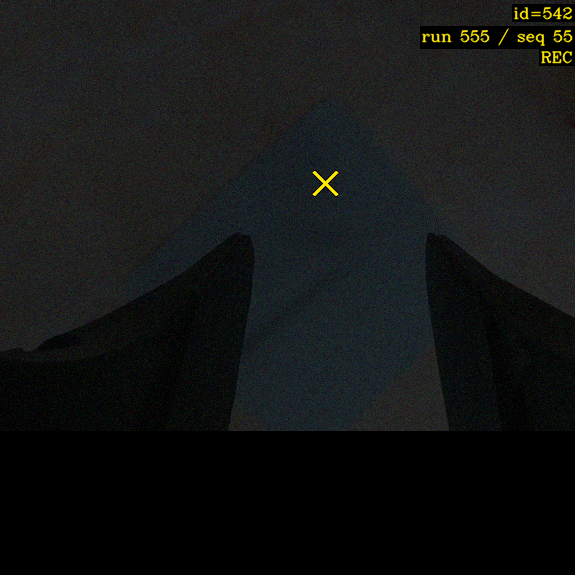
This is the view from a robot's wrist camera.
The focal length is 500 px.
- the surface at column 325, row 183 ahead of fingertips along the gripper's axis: 0.08 meters
